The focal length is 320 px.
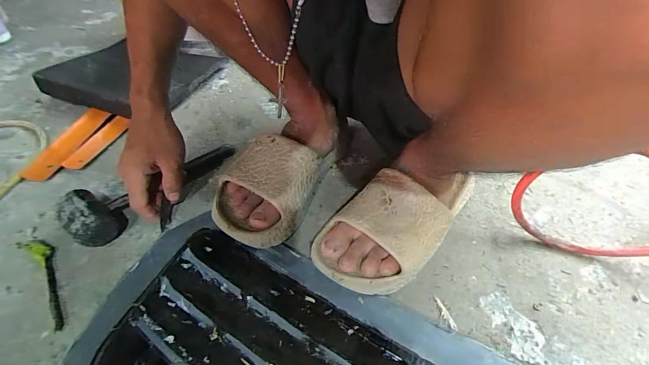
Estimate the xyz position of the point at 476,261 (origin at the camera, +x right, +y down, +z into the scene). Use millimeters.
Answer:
(201, 105, 420)

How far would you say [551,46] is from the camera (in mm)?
98

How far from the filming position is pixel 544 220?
46.9cm

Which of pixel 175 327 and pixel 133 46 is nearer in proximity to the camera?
pixel 175 327

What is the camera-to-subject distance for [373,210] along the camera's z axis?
38.0 centimetres

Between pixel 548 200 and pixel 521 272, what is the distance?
0.156 metres

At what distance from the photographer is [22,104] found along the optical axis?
1.976ft

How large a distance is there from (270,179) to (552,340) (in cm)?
37.2

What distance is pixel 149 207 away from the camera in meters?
0.399

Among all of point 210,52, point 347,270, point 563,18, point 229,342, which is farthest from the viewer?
point 210,52

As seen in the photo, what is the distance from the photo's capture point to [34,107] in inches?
23.52

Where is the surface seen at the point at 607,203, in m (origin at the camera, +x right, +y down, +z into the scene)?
(0.442, 0.032, 0.495)

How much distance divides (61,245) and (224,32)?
342mm

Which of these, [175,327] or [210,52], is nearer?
[175,327]

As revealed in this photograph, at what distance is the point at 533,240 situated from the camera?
44.0 cm

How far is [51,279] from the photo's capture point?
14.26 inches

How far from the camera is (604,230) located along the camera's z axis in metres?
0.459

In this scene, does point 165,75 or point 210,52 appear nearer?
point 165,75

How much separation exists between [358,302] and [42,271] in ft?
1.234

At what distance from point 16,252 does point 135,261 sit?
0.467ft

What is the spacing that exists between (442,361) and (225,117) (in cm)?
52.5

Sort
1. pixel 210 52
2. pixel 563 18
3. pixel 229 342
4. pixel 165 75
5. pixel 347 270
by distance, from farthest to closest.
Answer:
pixel 210 52
pixel 165 75
pixel 347 270
pixel 229 342
pixel 563 18

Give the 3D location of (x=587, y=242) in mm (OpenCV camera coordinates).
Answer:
(370, 84, 446)
